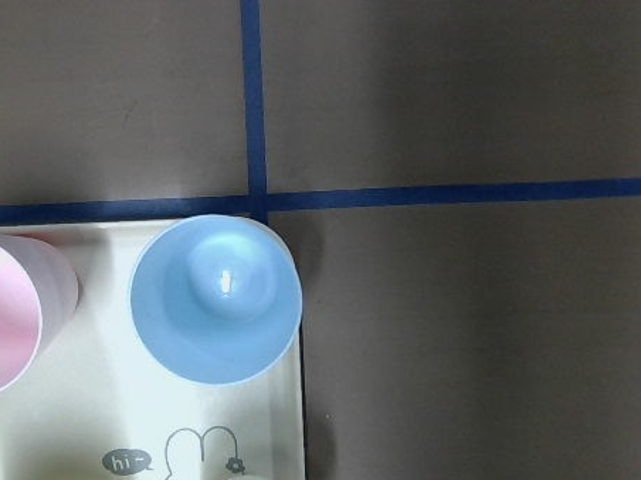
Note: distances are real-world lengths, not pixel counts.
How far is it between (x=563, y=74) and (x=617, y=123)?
40 mm

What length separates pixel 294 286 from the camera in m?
0.305

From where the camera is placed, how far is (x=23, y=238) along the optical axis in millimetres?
330

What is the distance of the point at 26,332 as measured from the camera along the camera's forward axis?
1.154 ft

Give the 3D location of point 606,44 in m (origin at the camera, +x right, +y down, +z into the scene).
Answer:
(0.153, -0.105, 0.367)

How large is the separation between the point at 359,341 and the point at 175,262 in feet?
0.374

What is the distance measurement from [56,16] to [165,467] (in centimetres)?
26.0

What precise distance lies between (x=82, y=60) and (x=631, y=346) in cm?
34.5

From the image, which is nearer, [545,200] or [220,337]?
[220,337]

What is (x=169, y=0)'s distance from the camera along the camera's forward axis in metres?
0.355

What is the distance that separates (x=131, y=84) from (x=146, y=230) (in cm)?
8.0

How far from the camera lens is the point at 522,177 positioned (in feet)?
1.217

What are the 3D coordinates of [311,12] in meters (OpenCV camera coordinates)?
(-0.005, -0.122, 0.359)

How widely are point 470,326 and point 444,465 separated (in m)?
0.083

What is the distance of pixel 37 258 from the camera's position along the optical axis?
30.8cm

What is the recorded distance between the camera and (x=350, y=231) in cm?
36.9

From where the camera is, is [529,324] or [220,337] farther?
[529,324]

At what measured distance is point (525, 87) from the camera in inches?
14.44

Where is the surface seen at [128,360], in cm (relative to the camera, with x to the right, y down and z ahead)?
(-11.0, 6.9, 36.8)

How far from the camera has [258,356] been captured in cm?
30.5
